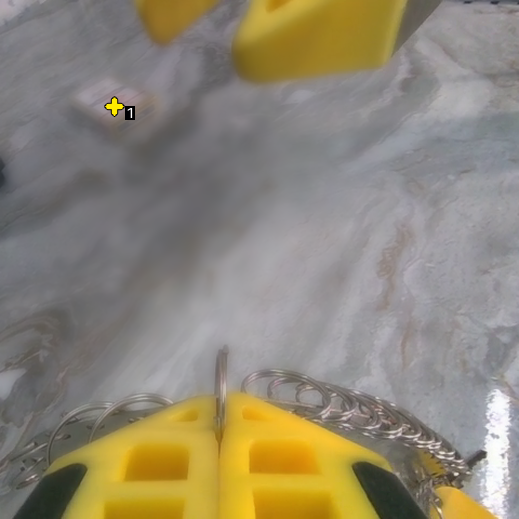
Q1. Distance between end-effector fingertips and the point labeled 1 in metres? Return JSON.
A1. {"value_m": 0.399}

